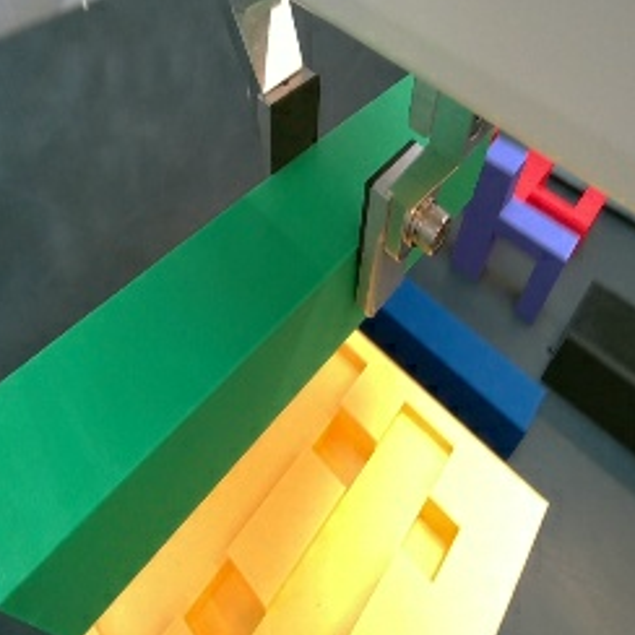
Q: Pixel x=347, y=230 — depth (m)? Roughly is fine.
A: 0.13 m.
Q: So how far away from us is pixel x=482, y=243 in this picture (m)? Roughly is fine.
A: 0.40 m.
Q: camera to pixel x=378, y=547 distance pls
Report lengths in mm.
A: 247 mm.
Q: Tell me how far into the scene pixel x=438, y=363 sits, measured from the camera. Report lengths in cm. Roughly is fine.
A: 33 cm.
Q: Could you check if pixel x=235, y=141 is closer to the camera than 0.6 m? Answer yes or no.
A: Yes.
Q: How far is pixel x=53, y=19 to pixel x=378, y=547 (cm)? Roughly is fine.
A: 38 cm.
